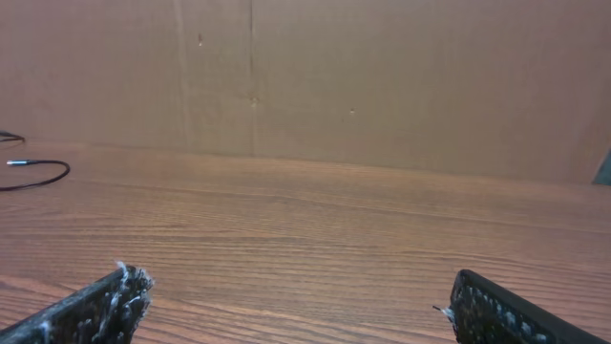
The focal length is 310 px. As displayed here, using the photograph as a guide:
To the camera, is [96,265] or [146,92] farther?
[146,92]

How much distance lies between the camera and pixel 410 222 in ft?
1.484

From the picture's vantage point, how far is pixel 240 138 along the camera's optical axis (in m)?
0.644

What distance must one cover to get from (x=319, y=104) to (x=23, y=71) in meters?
0.624

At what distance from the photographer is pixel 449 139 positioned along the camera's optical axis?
59.1 centimetres

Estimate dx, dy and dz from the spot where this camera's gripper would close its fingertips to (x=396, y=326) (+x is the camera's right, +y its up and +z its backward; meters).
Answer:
(0.090, -0.114, -0.199)

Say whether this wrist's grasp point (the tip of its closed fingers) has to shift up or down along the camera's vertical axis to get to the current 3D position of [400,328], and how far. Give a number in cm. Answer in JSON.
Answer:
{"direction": "down", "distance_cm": 11.5}

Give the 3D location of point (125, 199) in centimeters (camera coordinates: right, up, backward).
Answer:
(-27.9, -4.5, -48.4)

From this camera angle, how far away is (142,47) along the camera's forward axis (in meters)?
0.591

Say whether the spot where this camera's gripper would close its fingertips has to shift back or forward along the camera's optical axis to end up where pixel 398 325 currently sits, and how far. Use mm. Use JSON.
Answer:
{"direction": "forward", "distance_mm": 200}

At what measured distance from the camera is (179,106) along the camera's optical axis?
0.632m

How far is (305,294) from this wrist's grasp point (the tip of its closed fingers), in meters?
0.249

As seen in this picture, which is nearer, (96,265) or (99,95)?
(96,265)

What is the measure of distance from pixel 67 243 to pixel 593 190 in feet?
2.783

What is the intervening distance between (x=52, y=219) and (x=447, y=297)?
51.7 cm

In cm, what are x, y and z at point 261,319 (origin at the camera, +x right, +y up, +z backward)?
(-4.0, -14.3, -29.7)

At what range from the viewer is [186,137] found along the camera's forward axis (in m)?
0.659

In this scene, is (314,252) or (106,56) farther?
(106,56)

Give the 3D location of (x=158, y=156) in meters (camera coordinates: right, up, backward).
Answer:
(-0.298, 0.030, -0.639)

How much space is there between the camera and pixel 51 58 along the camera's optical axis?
2.045 feet

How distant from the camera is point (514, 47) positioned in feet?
1.674

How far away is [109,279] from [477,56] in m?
0.606

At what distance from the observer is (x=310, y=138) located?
62.5 cm

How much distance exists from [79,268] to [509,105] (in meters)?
0.693

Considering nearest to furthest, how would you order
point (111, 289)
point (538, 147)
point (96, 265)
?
point (111, 289)
point (96, 265)
point (538, 147)

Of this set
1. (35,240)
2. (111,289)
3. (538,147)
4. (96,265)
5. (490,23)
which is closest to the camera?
(111,289)

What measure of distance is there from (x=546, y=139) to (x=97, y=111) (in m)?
0.898
